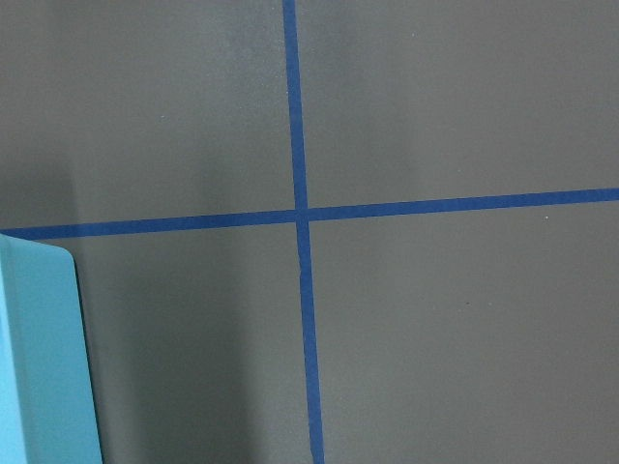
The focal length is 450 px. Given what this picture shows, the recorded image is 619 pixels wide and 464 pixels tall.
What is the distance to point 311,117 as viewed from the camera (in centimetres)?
35.0

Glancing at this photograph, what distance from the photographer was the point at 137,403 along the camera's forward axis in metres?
0.34

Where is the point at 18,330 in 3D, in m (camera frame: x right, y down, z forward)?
(-0.161, 0.055, 0.247)

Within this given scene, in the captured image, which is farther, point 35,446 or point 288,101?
point 288,101

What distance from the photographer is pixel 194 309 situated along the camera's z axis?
343 mm

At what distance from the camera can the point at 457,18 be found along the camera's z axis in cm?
35.6

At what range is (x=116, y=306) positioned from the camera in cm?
34.1

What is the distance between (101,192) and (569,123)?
0.37 metres

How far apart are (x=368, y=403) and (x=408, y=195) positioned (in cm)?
16.5

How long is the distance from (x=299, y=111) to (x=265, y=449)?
262 mm

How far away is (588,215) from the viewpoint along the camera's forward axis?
0.35 metres

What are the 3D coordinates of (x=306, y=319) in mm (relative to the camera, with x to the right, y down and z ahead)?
(-3, 69, 345)

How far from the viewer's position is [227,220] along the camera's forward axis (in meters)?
0.34

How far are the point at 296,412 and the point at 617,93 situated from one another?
0.36 m

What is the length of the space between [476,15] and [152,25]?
0.26 metres

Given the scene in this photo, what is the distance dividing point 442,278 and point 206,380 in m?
0.20

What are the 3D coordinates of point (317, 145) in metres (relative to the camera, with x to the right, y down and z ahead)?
(0.006, -0.067, 0.349)

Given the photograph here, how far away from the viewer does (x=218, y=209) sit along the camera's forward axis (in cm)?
34.6

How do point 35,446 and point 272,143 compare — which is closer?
point 35,446

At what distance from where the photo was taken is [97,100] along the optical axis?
345 mm
